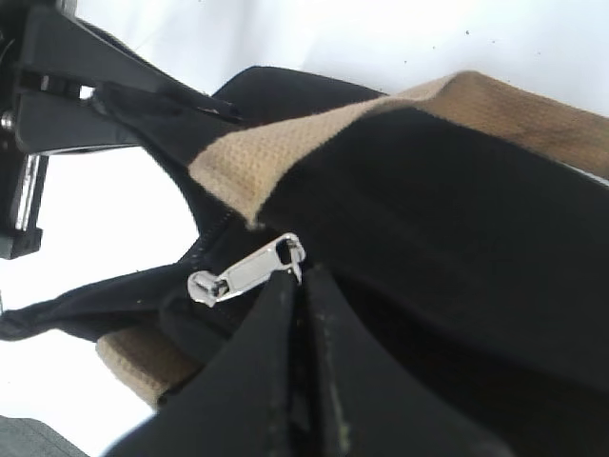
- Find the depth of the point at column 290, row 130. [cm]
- approximately 11.9 centimetres
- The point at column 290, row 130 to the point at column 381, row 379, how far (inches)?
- approximately 2.7 inches
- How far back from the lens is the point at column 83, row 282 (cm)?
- approximately 38.9 centimetres
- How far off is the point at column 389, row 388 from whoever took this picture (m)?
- approximately 0.070 metres
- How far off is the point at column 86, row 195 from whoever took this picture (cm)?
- approximately 37.9 centimetres
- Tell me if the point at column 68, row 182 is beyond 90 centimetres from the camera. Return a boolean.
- false
